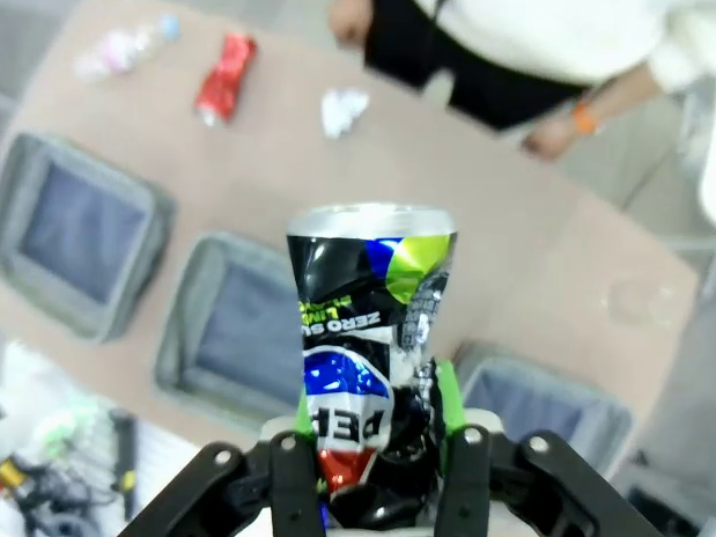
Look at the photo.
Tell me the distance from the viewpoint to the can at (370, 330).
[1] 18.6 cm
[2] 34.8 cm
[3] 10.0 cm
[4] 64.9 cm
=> [3]
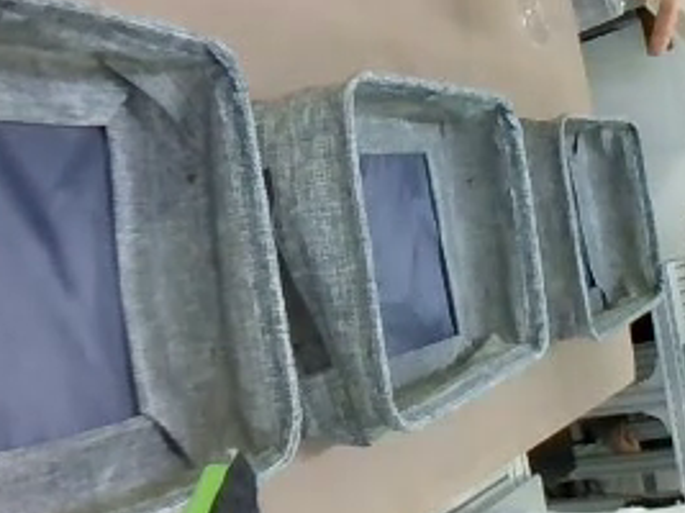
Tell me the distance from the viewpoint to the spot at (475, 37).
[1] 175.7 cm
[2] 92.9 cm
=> [2]
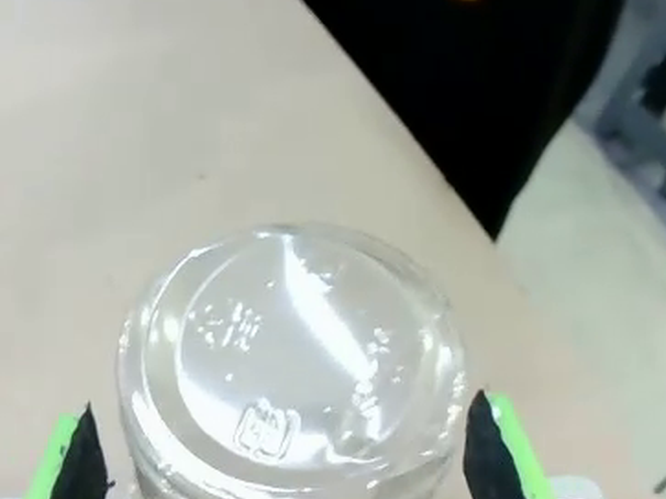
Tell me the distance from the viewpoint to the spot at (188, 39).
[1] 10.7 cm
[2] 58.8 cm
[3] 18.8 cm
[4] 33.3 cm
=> [4]
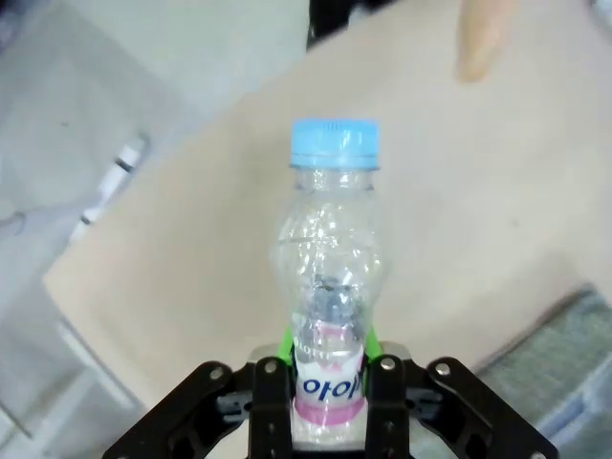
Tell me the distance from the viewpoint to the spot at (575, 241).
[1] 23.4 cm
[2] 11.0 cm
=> [1]
